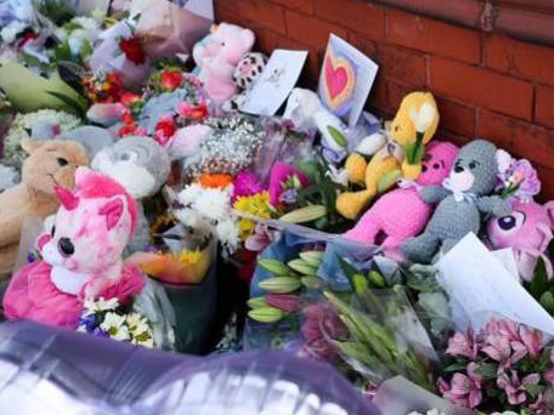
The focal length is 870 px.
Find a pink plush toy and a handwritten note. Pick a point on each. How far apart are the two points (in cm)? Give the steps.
Pink plush toy: pixel (78, 255), depth ≈ 127.9 cm
Handwritten note: pixel (487, 290), depth ≈ 121.7 cm
Offset in the image plane ≈ 59.6 cm
Depth offset = 127.9 − 121.7 = 6.2 cm
Total distance = √(offset in the image plane² + depth offset²) = √(59.6² + 6.2²) = 59.9 cm
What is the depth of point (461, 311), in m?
1.254
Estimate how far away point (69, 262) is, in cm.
129.6
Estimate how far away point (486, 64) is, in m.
1.372
